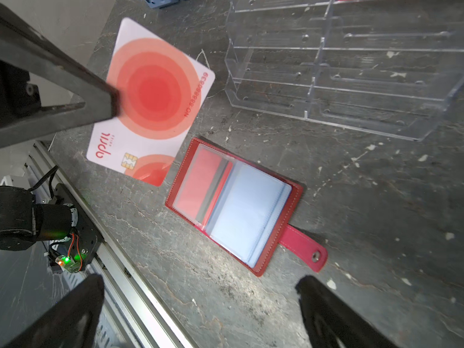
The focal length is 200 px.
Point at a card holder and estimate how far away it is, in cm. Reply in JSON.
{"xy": [235, 200], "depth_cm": 24.8}
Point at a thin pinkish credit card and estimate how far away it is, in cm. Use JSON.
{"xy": [163, 83], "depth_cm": 11.5}
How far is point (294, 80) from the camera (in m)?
0.249
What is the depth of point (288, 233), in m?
0.219
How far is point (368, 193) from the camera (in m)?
0.194
